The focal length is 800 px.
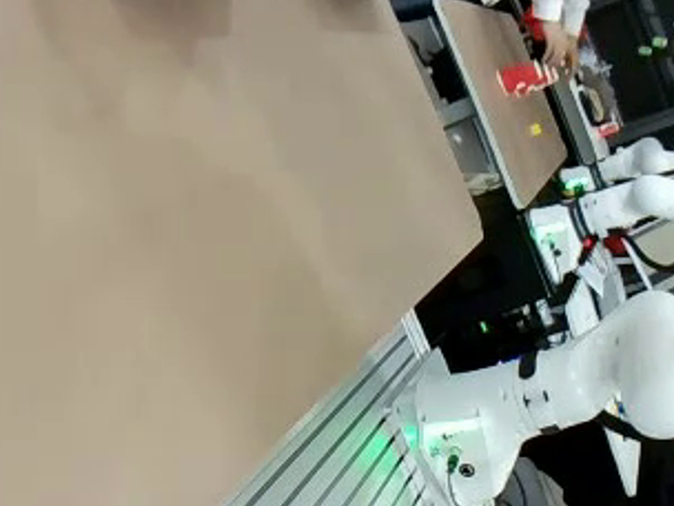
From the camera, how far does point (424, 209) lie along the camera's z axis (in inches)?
39.94

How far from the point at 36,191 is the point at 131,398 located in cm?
13.3

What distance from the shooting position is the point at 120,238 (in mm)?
501

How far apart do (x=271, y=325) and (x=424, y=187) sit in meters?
0.48

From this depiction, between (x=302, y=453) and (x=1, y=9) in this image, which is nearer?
(x=1, y=9)

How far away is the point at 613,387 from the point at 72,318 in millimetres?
744

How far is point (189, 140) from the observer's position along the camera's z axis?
1.989ft

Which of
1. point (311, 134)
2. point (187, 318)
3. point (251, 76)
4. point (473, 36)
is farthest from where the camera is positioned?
point (473, 36)

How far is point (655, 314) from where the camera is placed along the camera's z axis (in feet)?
3.10

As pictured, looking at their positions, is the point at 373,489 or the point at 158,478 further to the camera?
the point at 373,489

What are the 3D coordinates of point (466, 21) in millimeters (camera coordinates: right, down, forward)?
(351, -660, 2188)

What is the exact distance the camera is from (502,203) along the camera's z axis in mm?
2051

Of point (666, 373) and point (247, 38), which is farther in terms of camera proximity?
point (666, 373)

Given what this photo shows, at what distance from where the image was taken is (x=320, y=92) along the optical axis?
854 millimetres

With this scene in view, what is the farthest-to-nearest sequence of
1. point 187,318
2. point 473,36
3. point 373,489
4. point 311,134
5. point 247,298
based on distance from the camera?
point 473,36, point 373,489, point 311,134, point 247,298, point 187,318

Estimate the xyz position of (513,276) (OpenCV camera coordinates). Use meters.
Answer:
(0.461, 0.057, 2.075)

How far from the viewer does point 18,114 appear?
455 mm

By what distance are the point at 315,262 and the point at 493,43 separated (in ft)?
6.13

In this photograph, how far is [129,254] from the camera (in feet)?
1.65

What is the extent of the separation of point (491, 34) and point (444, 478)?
175.4 centimetres

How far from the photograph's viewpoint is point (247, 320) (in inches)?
23.24

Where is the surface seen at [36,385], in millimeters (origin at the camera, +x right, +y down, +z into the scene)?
(-159, 65, 399)

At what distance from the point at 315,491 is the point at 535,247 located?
1.33 metres
